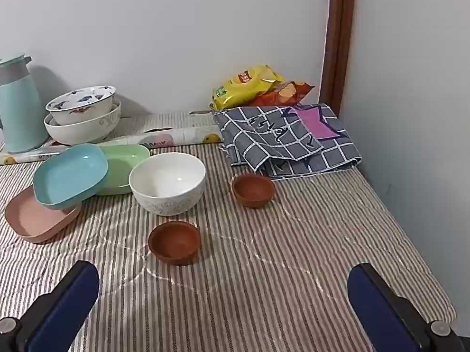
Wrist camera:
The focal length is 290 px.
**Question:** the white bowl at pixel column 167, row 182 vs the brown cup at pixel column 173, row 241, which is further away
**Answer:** Probably the white bowl.

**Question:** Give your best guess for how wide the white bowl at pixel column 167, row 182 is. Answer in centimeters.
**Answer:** It's about 12.3 centimeters across.

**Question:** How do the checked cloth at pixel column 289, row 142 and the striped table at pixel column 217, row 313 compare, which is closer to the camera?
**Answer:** It's the striped table.

